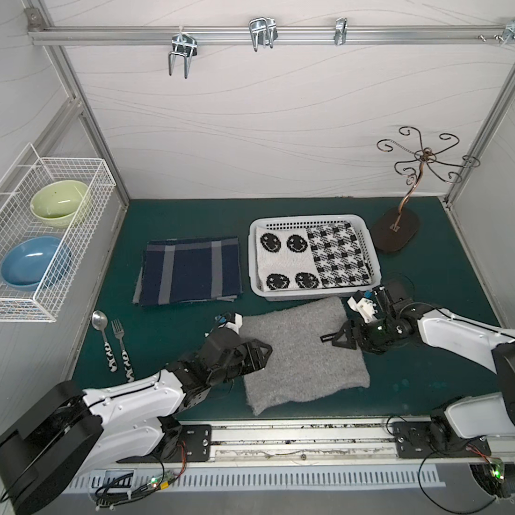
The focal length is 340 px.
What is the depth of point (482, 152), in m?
1.08
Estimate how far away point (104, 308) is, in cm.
95.6
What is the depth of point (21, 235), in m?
0.71
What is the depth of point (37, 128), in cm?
81.3
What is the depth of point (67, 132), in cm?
86.6
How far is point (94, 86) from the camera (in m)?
0.94
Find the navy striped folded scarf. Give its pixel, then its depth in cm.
(172, 270), 101.3 cm
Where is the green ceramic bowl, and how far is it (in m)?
(56, 203), 0.746 m
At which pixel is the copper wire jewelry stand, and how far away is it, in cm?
(395, 229), 112.4 cm
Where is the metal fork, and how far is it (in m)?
(118, 330), 0.919 m
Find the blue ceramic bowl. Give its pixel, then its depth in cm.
(31, 263), 66.9 cm
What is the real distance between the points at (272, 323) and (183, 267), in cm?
33.0
